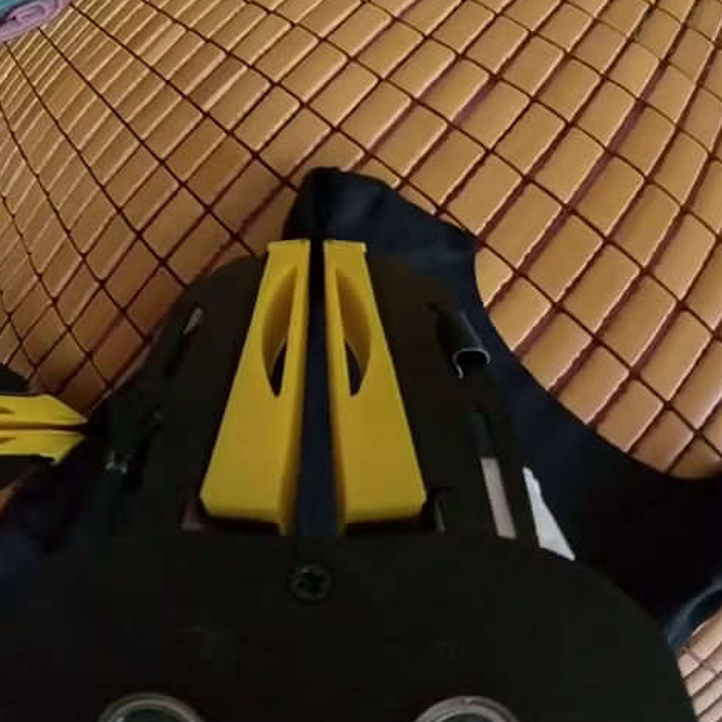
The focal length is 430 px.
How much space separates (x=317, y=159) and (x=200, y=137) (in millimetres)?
82

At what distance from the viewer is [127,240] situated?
0.240 m

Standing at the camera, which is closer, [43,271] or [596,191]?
[596,191]

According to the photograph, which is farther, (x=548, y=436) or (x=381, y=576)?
(x=548, y=436)

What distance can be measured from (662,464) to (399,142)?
0.219m

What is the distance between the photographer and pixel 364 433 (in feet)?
0.246

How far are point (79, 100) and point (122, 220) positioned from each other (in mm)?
132

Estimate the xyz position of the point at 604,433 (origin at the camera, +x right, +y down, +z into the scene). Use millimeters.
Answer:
(118, 40, 199)

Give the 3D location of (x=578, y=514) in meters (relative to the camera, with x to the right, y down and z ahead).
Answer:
(0.106, 0.080, 0.201)

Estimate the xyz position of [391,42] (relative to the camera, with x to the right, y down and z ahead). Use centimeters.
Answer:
(2.4, -18.7, 21.1)

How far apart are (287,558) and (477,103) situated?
234 millimetres

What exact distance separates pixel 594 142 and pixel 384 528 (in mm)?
225

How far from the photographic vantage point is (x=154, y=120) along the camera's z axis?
23.7cm

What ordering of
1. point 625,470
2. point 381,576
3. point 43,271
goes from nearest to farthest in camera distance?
1. point 381,576
2. point 625,470
3. point 43,271

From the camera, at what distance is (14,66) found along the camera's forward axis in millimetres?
271

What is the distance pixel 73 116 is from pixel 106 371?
20.9 centimetres

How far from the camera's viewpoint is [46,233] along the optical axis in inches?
10.02

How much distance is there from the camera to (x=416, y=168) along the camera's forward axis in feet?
0.694

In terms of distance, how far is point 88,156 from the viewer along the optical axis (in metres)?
0.248

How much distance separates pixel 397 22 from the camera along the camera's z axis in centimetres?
21.0

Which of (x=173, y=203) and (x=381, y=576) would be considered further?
(x=173, y=203)

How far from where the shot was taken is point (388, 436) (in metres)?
0.075

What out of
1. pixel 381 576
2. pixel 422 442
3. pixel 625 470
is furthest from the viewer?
pixel 625 470
